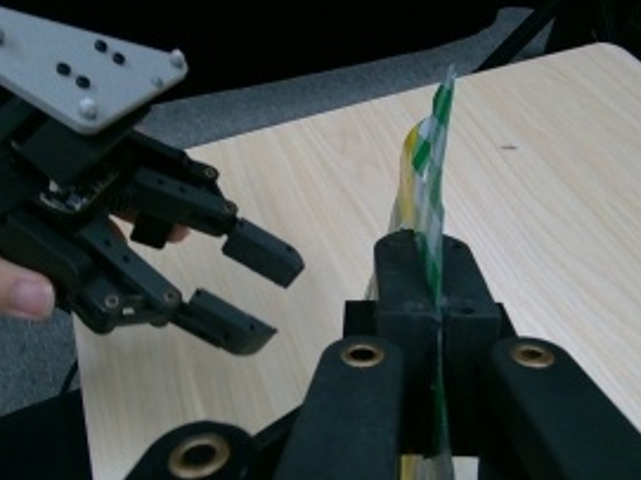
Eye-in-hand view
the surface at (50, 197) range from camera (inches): 8.3
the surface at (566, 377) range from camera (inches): 2.5
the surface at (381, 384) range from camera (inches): 2.6
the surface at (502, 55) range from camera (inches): 53.3
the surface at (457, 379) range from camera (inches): 3.1
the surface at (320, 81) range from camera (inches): 59.3
